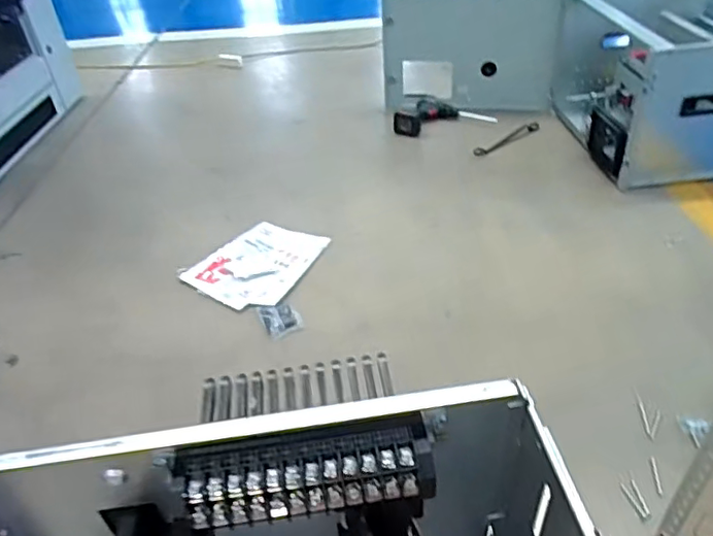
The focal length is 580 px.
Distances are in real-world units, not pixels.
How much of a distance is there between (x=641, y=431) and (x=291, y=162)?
4.095 feet

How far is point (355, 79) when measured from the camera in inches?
91.05

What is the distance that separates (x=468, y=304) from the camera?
3.821 feet

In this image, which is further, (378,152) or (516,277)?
(378,152)

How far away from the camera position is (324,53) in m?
2.488

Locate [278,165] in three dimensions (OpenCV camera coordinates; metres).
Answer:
(-0.241, -0.318, 1.793)

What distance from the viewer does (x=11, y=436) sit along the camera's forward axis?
1069mm

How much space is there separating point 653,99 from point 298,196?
0.939 meters

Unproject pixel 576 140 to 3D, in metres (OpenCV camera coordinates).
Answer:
(0.666, -0.385, 1.751)

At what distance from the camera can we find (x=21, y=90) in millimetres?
1960

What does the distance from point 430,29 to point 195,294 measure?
1.237 meters

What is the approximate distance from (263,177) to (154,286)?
0.532 meters

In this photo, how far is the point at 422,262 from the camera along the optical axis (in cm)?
131.9

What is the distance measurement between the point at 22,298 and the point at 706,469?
1.368 metres

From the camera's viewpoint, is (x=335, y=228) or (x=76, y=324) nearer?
(x=76, y=324)

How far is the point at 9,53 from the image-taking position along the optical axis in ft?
6.355

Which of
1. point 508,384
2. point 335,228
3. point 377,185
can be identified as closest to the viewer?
point 508,384

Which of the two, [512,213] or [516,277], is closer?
[516,277]

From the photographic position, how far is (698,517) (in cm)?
67.2

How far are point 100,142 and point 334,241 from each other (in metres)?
1.172

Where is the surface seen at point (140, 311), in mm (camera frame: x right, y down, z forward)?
(-481, 98, 1290)

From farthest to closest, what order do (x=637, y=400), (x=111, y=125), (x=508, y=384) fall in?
(x=111, y=125), (x=637, y=400), (x=508, y=384)

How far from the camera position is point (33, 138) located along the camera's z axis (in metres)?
1.993
